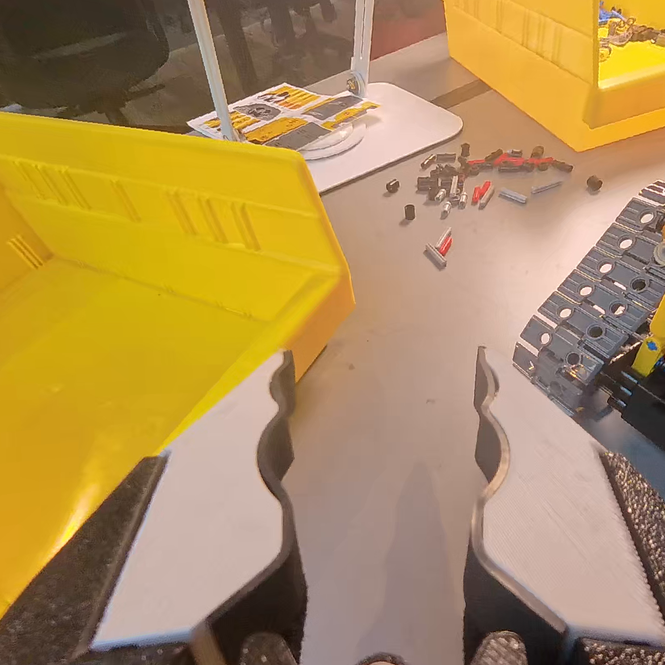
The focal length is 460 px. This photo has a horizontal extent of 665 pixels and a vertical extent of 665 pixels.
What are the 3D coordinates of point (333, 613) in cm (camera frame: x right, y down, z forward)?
(0.1, 11.1, 16.6)

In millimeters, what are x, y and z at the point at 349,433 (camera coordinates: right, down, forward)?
(10, 53, 225)

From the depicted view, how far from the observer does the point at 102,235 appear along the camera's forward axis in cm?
34.0

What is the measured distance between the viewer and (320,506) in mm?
199

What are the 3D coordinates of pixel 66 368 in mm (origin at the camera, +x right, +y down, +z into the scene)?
(-158, 27, 304)

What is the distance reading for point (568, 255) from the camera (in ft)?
0.922

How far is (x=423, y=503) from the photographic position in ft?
0.618

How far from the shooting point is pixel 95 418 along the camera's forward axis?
0.268 meters

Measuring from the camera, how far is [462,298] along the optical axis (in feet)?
0.902

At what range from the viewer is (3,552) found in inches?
8.64

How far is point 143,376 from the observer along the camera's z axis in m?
0.285

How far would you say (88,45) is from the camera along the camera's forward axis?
1.955 meters
